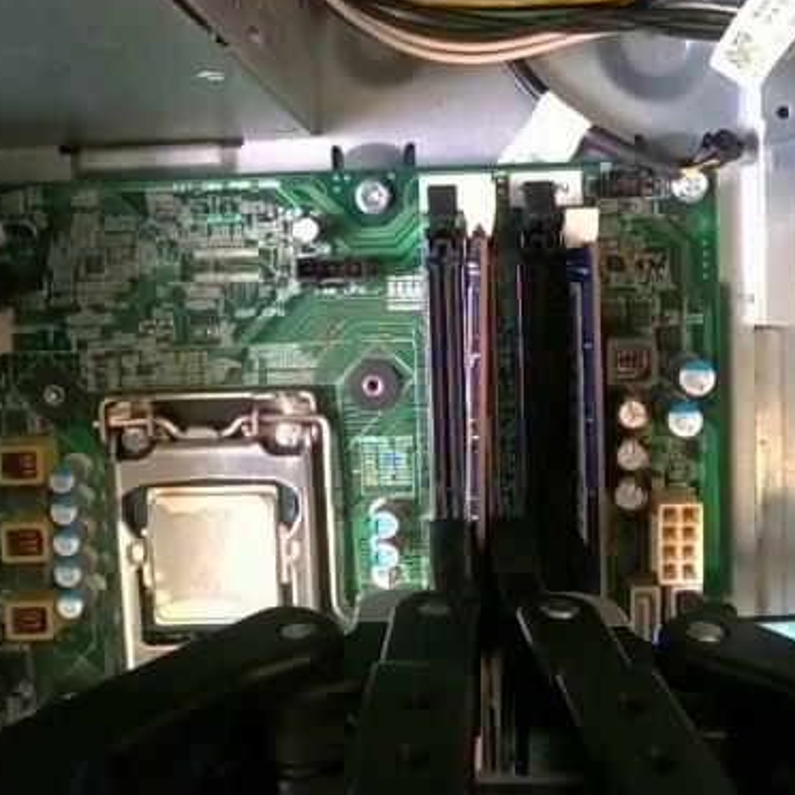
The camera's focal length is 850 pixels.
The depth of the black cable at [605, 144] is 0.190 metres.
